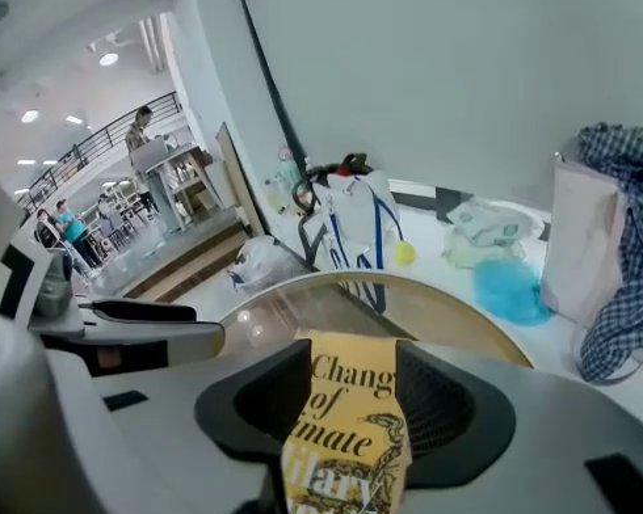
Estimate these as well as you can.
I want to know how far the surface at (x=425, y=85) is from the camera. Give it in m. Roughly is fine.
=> 0.31
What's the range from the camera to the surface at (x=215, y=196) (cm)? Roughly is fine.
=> 202
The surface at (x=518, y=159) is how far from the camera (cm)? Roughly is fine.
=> 24
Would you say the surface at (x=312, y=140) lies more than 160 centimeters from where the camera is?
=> nope
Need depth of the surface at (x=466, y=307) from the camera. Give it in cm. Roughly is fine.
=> 25
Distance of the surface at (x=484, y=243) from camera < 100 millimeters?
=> nope
